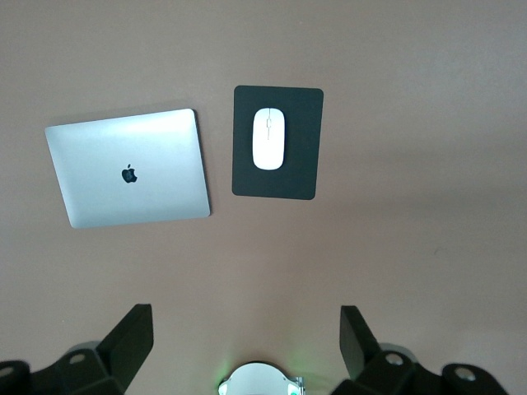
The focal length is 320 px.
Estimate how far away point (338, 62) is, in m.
0.566
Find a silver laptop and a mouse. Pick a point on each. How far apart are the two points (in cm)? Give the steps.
Silver laptop: pixel (128, 169), depth ≈ 62.8 cm
Mouse: pixel (269, 121), depth ≈ 58.2 cm
Offset in the image plane ≈ 28.9 cm
Depth offset = 62.8 - 58.2 = 4.6 cm
Straight-line distance = √(offset in the image plane² + depth offset²) = √(28.9² + 4.6²) = 29.3 cm
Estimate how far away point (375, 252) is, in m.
0.649
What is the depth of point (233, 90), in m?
0.588
